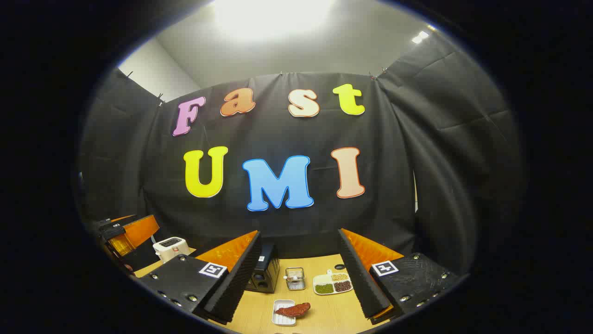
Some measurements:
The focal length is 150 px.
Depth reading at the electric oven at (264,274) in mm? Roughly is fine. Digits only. 370
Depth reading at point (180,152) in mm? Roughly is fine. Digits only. 708
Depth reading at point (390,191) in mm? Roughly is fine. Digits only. 704
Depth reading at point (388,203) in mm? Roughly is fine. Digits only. 701
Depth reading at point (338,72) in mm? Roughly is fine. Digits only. 865
